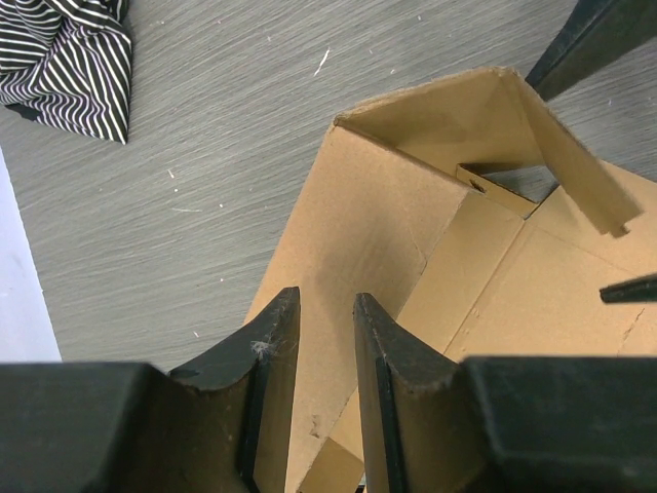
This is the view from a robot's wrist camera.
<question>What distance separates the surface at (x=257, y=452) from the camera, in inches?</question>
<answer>Looks like 2.7 in.</answer>
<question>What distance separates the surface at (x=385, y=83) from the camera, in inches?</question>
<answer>Looks like 12.5 in.</answer>
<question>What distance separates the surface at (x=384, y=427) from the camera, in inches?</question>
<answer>Looks like 2.7 in.</answer>
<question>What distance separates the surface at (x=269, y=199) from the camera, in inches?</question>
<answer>Looks like 14.5 in.</answer>
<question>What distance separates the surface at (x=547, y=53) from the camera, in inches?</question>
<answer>Looks like 5.8 in.</answer>
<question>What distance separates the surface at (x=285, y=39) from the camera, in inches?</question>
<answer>Looks like 13.5 in.</answer>
